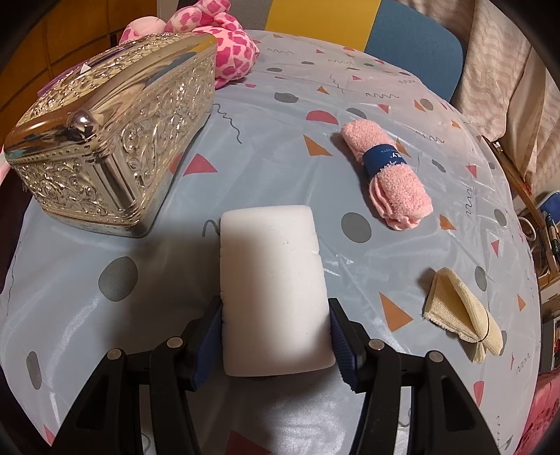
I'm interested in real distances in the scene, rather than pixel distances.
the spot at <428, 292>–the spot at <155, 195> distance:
216 mm.
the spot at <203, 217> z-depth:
141 mm.
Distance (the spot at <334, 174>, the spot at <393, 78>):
375 mm.
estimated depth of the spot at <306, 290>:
105 mm.
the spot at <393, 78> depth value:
303 mm.
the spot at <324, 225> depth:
155 mm.
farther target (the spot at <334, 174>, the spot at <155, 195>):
The spot at <334, 174>.
